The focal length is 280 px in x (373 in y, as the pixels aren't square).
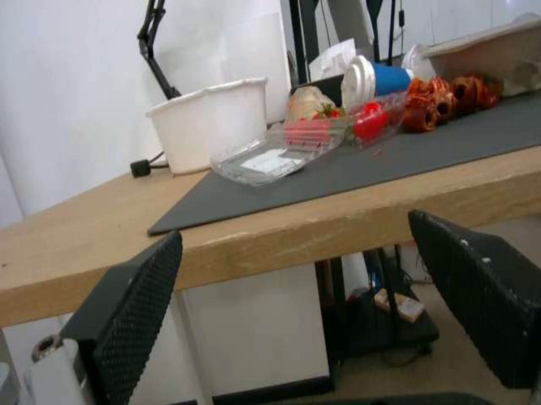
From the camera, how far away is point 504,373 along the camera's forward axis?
0.241ft

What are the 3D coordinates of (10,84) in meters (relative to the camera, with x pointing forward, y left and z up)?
(0.790, 0.771, 0.278)

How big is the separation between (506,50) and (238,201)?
0.35 metres

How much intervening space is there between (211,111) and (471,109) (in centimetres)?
34.8

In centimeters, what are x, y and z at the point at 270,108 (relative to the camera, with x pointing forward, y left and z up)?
(76.8, 0.4, 21.3)

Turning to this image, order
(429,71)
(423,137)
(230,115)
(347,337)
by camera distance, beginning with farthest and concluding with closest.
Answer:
(347,337), (429,71), (230,115), (423,137)

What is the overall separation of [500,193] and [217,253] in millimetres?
177

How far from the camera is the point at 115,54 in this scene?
77.3 centimetres

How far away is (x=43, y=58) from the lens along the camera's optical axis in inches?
30.47

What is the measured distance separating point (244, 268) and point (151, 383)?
105.8cm

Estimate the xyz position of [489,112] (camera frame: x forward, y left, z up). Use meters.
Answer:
(0.313, -0.249, 0.084)

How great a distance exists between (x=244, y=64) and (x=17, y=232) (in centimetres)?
56.0

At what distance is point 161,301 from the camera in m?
0.10

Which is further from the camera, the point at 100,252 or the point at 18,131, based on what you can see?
the point at 18,131

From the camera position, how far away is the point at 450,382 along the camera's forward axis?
37.15 inches

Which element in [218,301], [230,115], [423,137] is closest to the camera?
[423,137]

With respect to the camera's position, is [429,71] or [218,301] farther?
[218,301]

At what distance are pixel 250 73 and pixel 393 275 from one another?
1.06m

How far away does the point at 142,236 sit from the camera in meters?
0.23

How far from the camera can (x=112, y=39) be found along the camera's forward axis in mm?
763

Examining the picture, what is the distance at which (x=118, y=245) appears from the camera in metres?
0.22

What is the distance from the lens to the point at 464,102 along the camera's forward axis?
0.32 m

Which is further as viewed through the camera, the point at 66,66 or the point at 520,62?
the point at 66,66
